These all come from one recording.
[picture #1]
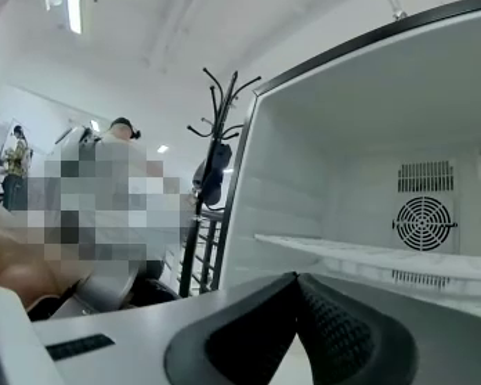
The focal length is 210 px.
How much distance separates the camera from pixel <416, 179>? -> 10.3in
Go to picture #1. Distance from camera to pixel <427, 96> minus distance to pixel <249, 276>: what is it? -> -4.9in
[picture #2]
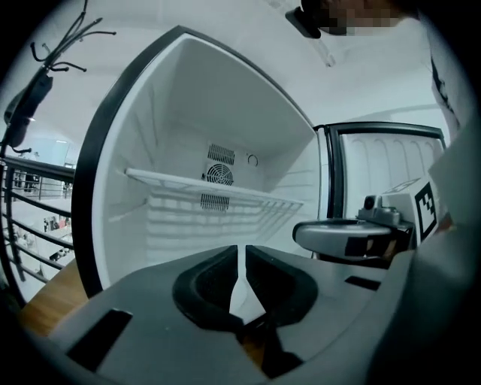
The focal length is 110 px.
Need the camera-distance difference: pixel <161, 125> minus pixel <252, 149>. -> -7.3in
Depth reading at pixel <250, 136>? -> 12.9in
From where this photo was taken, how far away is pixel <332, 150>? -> 9.4in
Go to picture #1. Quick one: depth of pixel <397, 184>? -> 11.4in
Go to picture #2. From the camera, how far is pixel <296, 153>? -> 12.6in
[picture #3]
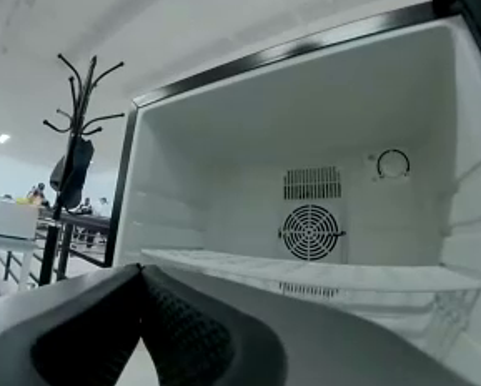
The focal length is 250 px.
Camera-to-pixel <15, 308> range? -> 2.1in
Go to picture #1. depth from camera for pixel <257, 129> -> 11.7in
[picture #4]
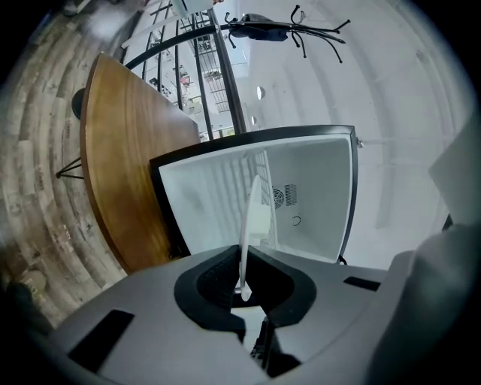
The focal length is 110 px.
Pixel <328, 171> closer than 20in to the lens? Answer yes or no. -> yes
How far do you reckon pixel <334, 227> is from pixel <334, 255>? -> 3.9in
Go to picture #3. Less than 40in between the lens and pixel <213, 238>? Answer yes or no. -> yes
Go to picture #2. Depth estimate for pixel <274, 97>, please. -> 7.3in
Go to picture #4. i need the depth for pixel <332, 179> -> 10.7in
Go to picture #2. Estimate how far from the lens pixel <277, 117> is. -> 9.5in
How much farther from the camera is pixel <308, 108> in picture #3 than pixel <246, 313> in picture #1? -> 9.7in
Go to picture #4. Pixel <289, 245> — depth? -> 15.9in
